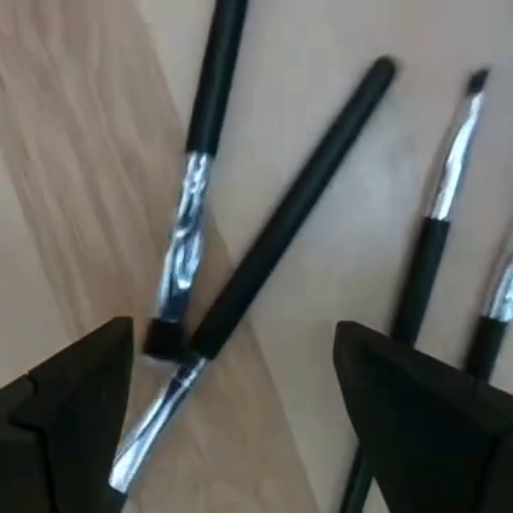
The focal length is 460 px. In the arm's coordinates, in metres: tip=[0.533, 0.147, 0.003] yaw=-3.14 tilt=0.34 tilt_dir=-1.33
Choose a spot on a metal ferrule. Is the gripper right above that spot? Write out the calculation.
Metal ferrule: pixel (140, 441)
Where the gripper would land: (239, 333)
Error right in the image ≈ -0.025 m
Error up in the image ≈ -0.028 m
Image right, in the arm's axes = (cos(yaw), sin(yaw)) = (cos(-3.14), sin(-3.14)) = (-1.000, -0.002)
Image up, in the arm's axes = (-sin(yaw), cos(yaw)) = (0.002, -1.000)
Move = error right · image right + error up · image up = -0.025 · (-1.000, -0.002) + (-0.028) · (0.002, -1.000) = (0.025, 0.028) m
Goal = tip + move = (0.533, 0.147) + (0.025, 0.028) = (0.558, 0.175) m
Distance to move = √(0.025² + 0.028²) = 0.038 m
Lined up (within 0.02 m)? 0.038 ≥ 0.02, so no
